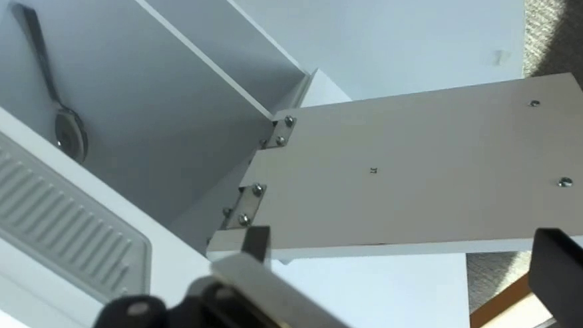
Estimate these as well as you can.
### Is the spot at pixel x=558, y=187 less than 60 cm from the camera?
yes

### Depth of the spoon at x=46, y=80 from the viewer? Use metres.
0.47 m

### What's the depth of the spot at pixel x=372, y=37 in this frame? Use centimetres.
56 cm

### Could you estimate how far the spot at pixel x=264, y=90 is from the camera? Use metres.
0.55 m

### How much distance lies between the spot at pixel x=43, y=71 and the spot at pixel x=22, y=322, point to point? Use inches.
13 in

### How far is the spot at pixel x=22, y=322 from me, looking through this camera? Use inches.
8 in

